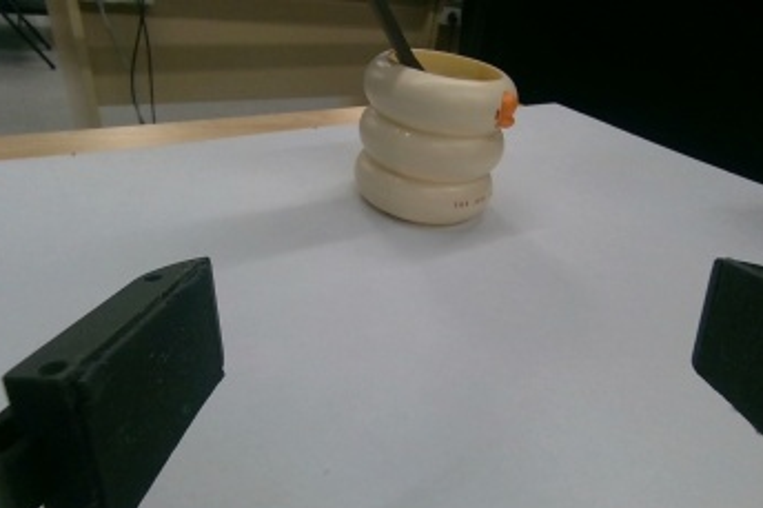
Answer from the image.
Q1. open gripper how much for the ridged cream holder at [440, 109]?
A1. 0.095 metres

